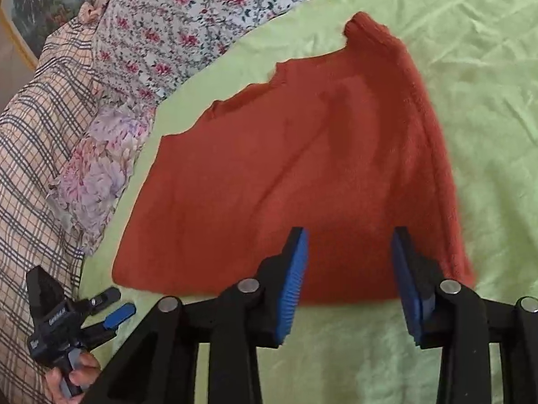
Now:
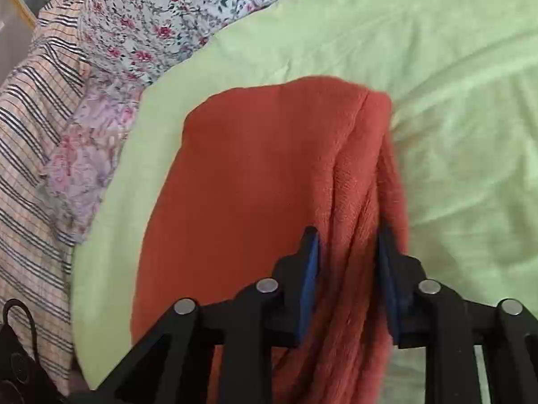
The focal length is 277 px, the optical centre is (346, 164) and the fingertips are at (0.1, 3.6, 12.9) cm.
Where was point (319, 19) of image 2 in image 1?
[330, 16]
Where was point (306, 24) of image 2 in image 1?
[319, 21]
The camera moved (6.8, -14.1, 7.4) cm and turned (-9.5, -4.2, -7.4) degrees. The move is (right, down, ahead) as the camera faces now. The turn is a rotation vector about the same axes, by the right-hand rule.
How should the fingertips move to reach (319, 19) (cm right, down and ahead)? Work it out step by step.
In image 1: (330, 16)
Lens distortion: too large to triangulate
Estimated depth ≈ 26.6 cm
Right of the camera ≈ -2.8 cm
Down from the camera ≈ -15.4 cm
From the fingertips = (right, down, depth) - fingertips = (-2.8, -15.4, 26.6) - (0.1, 3.6, 12.9) = (-2.9, -19.0, 13.7) cm
Between the fingers? no
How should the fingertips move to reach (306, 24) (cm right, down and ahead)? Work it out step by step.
In image 1: (319, 21)
Lens distortion: too large to triangulate
Estimated depth ≈ 27.4 cm
Right of the camera ≈ -4.4 cm
Down from the camera ≈ -15.3 cm
From the fingertips = (right, down, depth) - fingertips = (-4.4, -15.3, 27.4) - (0.1, 3.6, 12.9) = (-4.5, -18.9, 14.5) cm
Between the fingers? no
